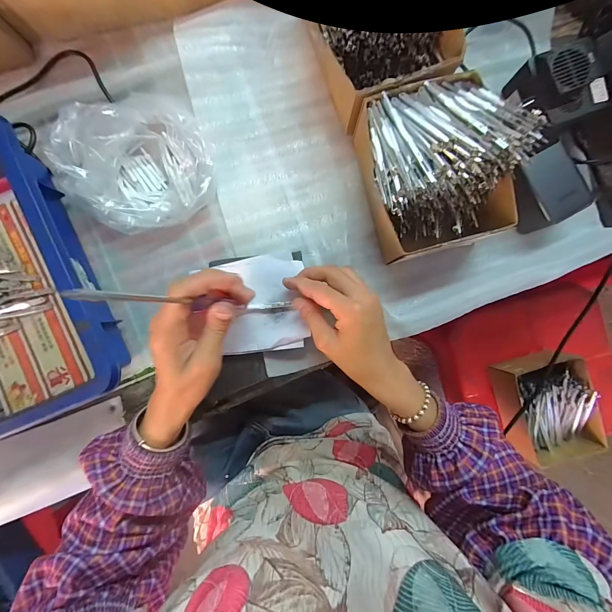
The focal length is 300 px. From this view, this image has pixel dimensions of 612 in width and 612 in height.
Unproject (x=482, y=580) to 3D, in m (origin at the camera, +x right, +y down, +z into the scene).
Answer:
(0.142, 0.221, 0.241)

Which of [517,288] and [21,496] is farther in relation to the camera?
[21,496]

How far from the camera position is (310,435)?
0.433m

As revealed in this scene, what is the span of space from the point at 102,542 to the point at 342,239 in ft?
1.232

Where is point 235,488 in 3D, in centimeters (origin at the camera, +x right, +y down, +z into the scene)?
(-9.6, 24.8, 40.7)

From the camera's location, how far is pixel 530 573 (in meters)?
0.232

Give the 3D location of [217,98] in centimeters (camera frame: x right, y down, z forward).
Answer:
(-10.2, -23.7, 34.3)

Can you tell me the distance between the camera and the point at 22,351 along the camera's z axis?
0.350m

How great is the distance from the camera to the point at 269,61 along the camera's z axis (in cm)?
35.0

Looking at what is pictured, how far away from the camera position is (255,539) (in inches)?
11.97

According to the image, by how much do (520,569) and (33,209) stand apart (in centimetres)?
51.9

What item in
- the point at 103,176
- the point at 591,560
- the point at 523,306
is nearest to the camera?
the point at 591,560

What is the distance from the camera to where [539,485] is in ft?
0.921

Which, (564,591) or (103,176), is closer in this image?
(564,591)

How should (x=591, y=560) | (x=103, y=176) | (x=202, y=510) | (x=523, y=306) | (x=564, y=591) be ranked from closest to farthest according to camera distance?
(x=564, y=591), (x=591, y=560), (x=103, y=176), (x=202, y=510), (x=523, y=306)

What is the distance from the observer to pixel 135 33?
0.354 meters

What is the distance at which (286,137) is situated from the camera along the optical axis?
1.167 feet

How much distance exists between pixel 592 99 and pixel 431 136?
19.5 centimetres

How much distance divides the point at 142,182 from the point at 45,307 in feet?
0.602

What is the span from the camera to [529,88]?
327 millimetres

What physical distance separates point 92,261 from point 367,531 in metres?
0.416

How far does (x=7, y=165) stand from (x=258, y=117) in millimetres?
250

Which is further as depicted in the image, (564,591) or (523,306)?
(523,306)
